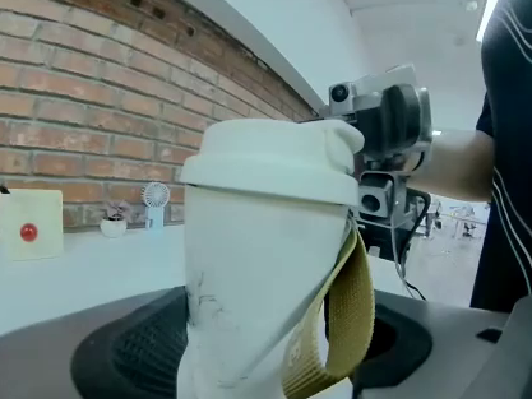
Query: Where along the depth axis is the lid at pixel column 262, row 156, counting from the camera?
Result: It's 6.1 centimeters away.
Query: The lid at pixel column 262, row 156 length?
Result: close to 5.9 centimeters
